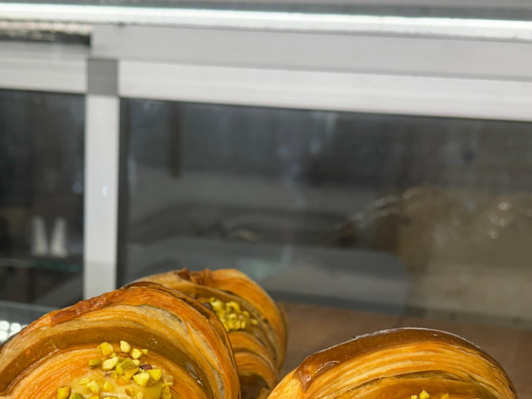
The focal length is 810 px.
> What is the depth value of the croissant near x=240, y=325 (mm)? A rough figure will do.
~495 mm
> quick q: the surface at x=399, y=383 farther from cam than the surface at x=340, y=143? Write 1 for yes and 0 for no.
0
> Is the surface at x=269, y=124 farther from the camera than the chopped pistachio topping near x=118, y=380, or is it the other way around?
the surface at x=269, y=124
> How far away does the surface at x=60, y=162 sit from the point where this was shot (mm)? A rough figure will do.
~728 mm
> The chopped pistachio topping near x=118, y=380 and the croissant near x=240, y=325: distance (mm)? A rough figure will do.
~110 mm
